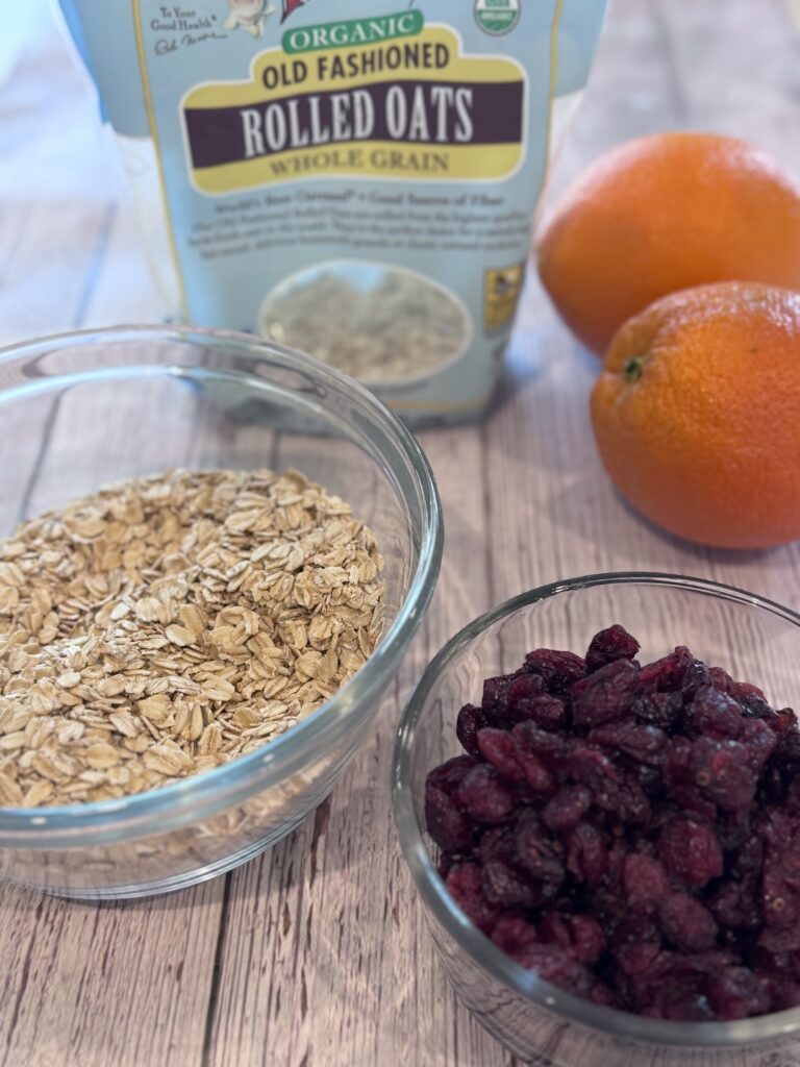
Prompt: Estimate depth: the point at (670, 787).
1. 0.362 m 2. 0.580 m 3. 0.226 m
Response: 1

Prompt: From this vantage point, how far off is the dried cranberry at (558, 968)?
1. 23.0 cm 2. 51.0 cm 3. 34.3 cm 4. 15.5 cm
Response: 3

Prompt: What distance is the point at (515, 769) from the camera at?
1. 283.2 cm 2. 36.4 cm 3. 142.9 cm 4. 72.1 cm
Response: 2

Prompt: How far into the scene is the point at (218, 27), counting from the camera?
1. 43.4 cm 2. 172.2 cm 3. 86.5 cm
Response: 1

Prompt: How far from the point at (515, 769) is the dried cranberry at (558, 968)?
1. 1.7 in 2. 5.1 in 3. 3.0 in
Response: 1

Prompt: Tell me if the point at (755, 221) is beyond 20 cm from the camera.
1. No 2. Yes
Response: 2

